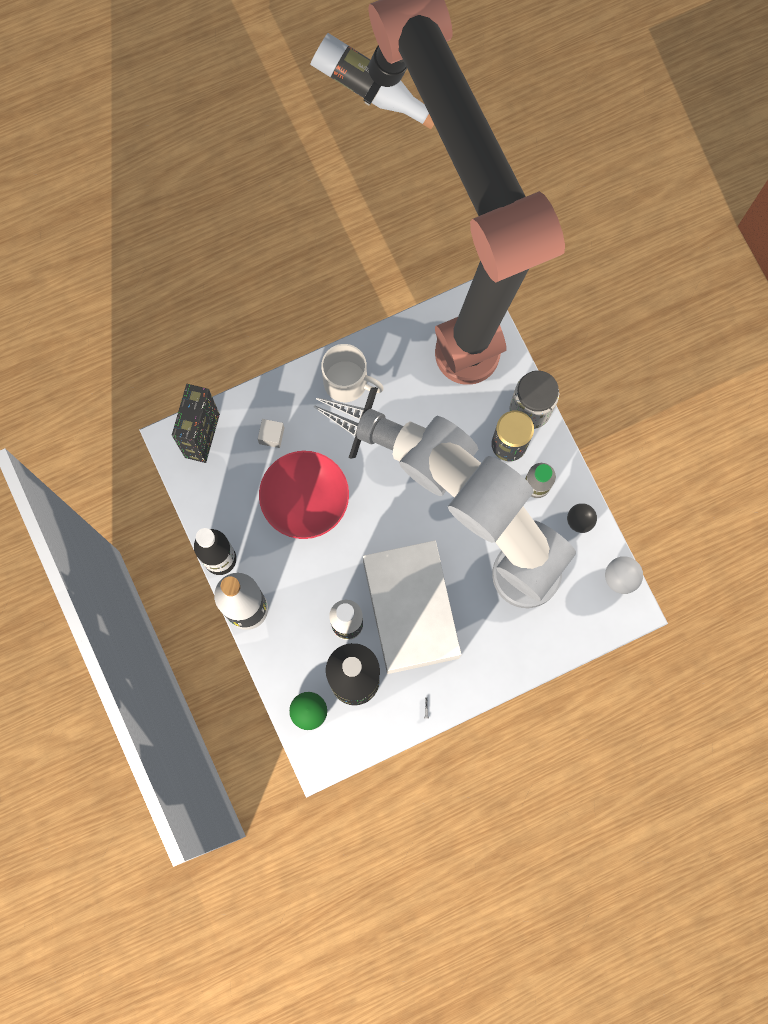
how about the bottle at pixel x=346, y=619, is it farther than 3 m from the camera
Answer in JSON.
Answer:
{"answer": false}
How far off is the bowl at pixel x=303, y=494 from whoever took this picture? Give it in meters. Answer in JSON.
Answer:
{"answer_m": 2.59}
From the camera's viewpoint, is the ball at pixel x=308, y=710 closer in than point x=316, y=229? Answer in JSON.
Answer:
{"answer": true}
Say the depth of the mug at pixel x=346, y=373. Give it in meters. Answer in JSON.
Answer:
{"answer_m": 2.63}
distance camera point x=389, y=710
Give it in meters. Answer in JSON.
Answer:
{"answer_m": 2.52}
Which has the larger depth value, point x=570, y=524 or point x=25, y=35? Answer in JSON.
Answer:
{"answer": "point x=25, y=35"}
